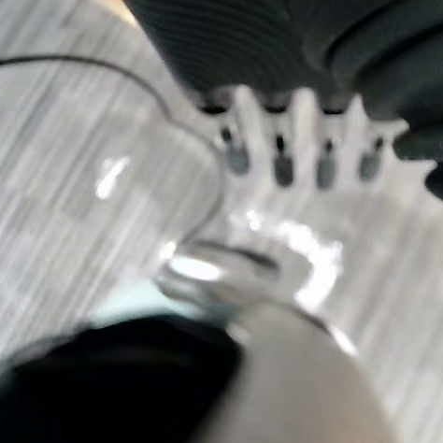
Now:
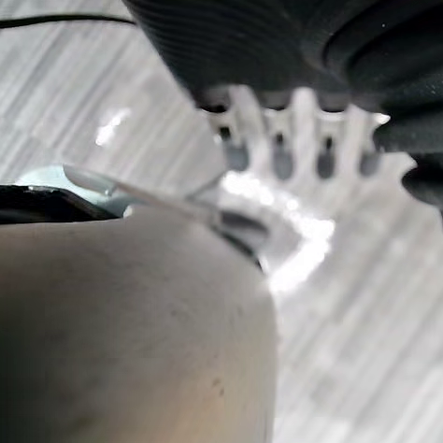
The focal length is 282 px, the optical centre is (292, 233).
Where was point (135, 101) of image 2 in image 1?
[133, 148]
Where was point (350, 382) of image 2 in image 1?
hidden
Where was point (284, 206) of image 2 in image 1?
[292, 235]
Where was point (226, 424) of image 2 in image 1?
out of view
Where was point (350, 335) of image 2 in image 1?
[369, 354]
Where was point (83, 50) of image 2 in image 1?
[74, 104]
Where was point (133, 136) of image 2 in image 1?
[134, 185]
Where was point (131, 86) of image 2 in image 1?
[127, 135]
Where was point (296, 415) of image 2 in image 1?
hidden
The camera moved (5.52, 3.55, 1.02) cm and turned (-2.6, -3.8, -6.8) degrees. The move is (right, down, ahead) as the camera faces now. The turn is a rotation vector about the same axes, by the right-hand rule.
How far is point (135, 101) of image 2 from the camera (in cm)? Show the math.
In image 1: (133, 148)
Lens distortion: small
With the camera's turn undone = (133, 148) rotated by (2.6, 3.8, 6.8) degrees = (166, 120)
Parallax in x = 166 - 135 = 31 px
Pixels from centre = 166 - 292 = -126 px
Depth = (focal length * move right - pixels from centre * move ahead) / parallax = (282 * 5.52 - (-126) * 1.02) / 31 = (1556.64 - (-128.52)) / 31 = 1685.16 / 31 = 54.4 cm
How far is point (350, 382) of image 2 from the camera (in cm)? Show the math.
In image 1: hidden, so can't triangulate
Depth by eye: about 62.6 cm
